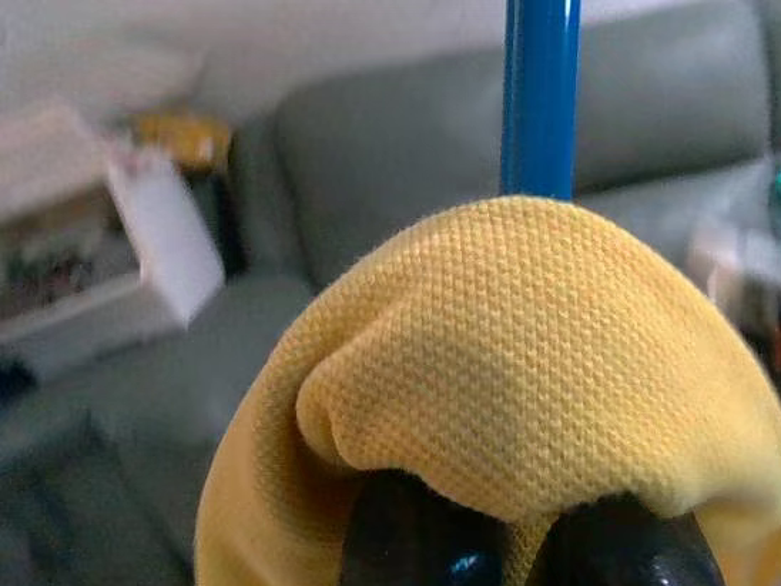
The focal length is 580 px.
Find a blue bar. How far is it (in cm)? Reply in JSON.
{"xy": [543, 27], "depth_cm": 9.4}
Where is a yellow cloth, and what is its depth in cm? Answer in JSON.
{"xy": [515, 355], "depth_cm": 5.9}
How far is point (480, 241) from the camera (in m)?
0.063
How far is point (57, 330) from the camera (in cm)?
93.0
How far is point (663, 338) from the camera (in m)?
0.064
